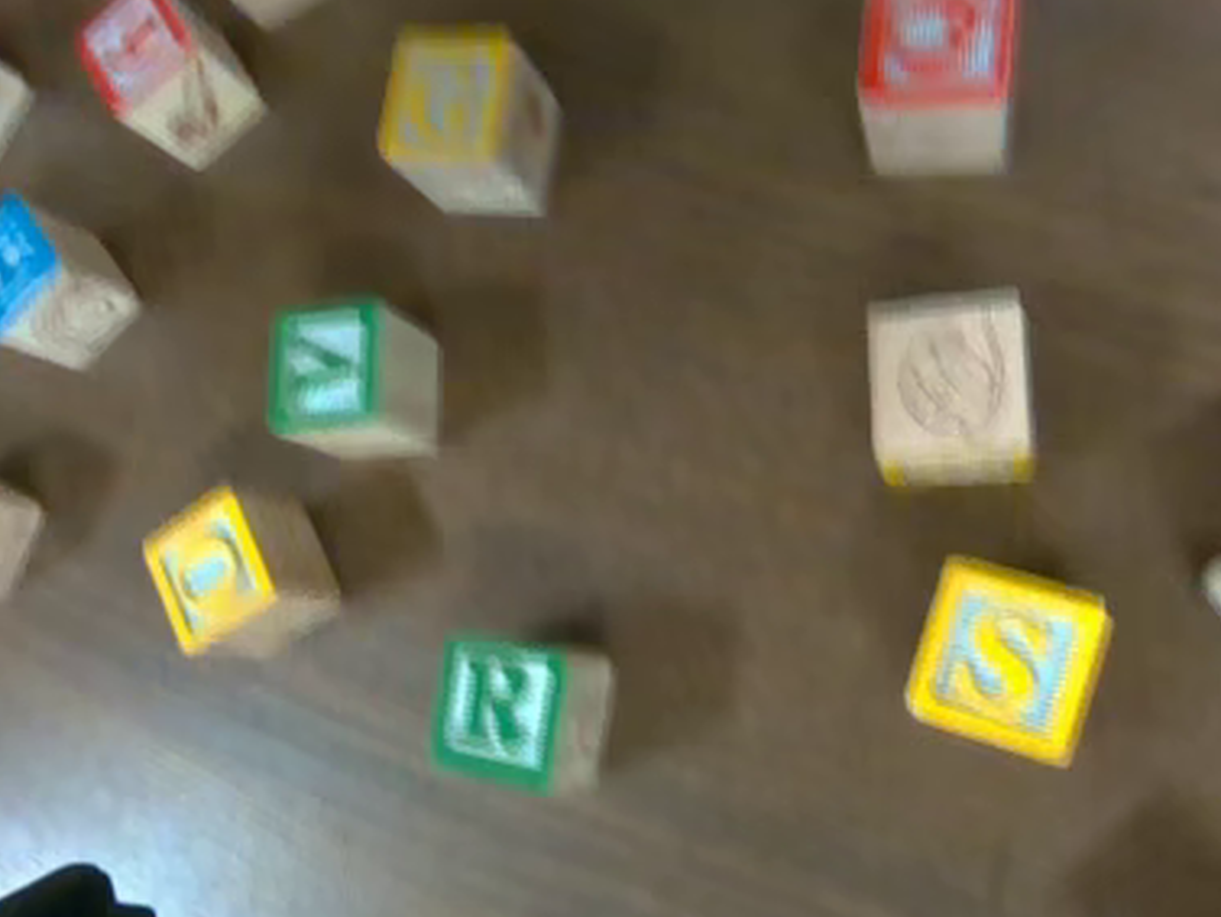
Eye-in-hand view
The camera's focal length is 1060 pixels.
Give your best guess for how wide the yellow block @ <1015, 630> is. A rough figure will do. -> I'd estimate 3 cm.
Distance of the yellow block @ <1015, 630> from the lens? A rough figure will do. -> 20 cm.
